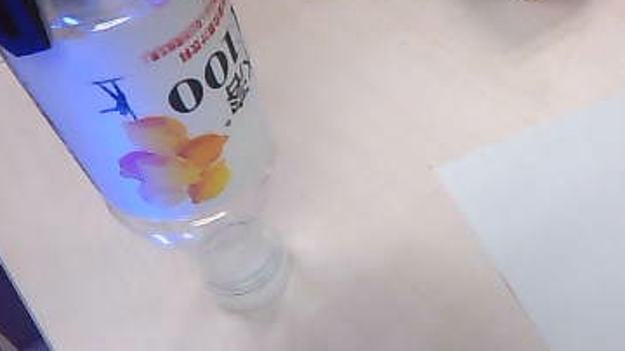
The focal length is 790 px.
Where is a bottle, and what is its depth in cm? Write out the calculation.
Location: (143, 79)
Opposite edges: (46, 117), (242, 36)
Size in the image = sqrt((242 - 46)^2 + (117 - 36)^2) = 212 px
Physical size ≈ 6.3 cm
Depth = focal length * physical size / size in the image = 790 * 6.3 / 212 = 23.5 cm
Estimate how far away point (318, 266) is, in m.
0.371
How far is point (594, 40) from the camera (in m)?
0.444
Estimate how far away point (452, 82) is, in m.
0.435
